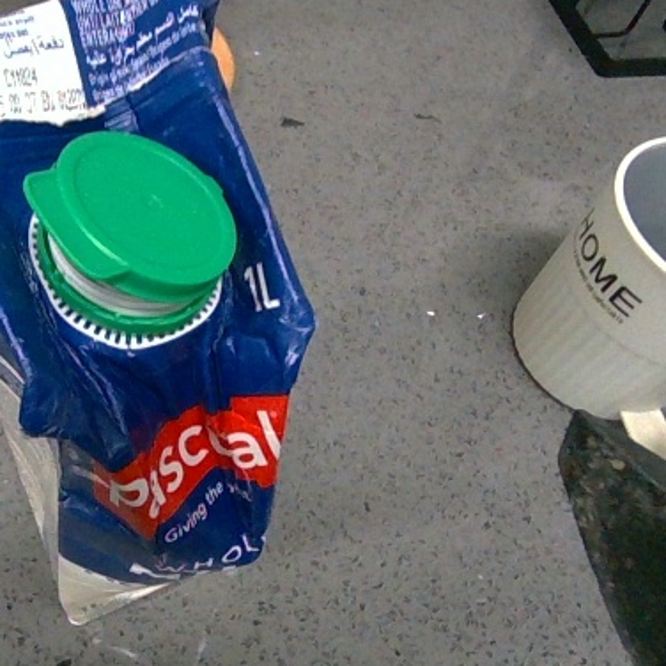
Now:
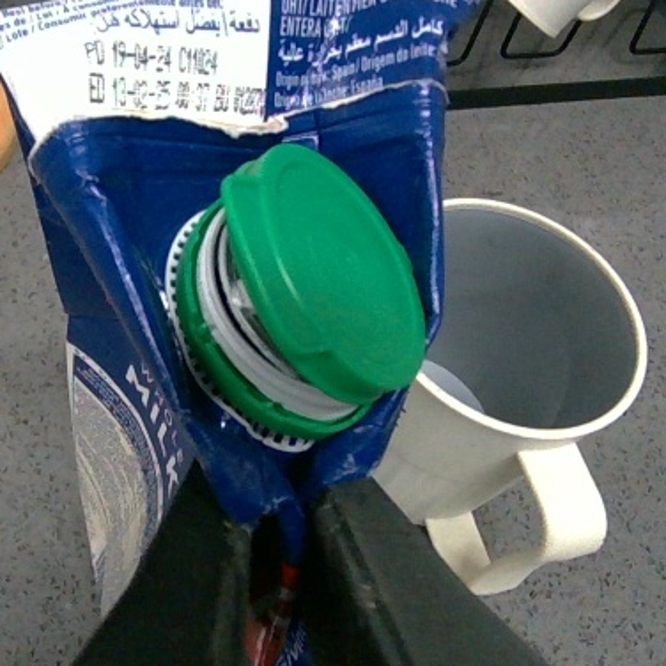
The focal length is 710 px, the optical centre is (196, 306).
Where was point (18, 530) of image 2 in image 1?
hidden
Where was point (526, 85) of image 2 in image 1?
out of view
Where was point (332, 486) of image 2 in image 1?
on the gripper
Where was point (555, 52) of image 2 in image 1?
out of view
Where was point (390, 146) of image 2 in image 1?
moved
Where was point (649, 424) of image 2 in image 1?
out of view
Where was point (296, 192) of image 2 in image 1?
moved
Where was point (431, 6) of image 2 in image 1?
moved
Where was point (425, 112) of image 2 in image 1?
moved
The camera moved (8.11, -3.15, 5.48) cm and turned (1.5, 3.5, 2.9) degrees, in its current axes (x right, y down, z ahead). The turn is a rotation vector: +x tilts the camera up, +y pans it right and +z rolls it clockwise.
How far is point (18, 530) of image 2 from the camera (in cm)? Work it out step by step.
In image 1: hidden, so can't triangulate
Estimated depth ≈ 25.1 cm
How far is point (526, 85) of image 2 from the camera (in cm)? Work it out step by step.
In image 1: out of view, so can't triangulate
Estimated depth ≈ 40.1 cm
